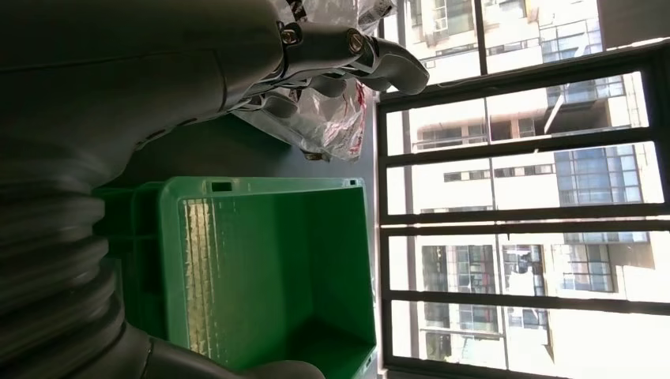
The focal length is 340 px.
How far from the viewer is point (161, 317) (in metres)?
0.226

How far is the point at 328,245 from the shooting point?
1.949 feet

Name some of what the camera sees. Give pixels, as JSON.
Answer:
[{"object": "box", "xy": [269, 269]}]

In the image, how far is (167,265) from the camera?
224 millimetres

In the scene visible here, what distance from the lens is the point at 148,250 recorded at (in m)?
0.231

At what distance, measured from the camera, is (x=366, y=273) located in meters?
0.568

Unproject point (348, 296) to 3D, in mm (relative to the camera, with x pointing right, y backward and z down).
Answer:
(19, -584, 179)

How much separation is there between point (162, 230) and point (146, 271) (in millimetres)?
34

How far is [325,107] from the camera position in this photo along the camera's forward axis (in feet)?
1.674

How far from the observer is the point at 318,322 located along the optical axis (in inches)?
23.98

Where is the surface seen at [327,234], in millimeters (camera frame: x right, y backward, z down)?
(-16, -593, 72)

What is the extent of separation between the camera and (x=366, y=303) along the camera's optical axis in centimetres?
57.1
